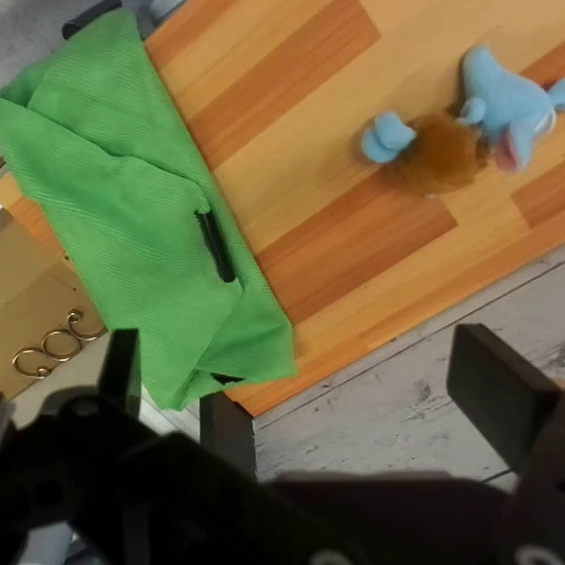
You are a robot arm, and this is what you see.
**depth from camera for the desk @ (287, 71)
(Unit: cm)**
29.7 centimetres

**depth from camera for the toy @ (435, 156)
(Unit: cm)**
29.3 centimetres

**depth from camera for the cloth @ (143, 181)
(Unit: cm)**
32.1 centimetres

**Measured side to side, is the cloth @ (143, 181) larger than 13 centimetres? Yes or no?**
No

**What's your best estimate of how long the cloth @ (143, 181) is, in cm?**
23.2 centimetres

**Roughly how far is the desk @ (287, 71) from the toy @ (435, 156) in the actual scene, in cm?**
8.7 centimetres

